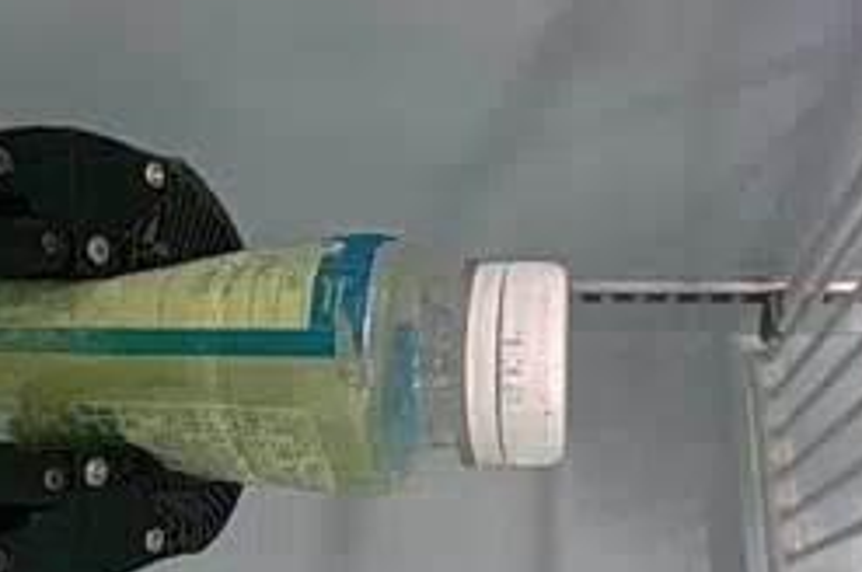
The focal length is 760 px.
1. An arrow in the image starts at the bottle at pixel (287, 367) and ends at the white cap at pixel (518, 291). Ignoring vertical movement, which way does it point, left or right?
right
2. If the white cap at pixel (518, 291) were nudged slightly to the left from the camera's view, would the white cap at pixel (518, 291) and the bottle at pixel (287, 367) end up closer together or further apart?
closer together
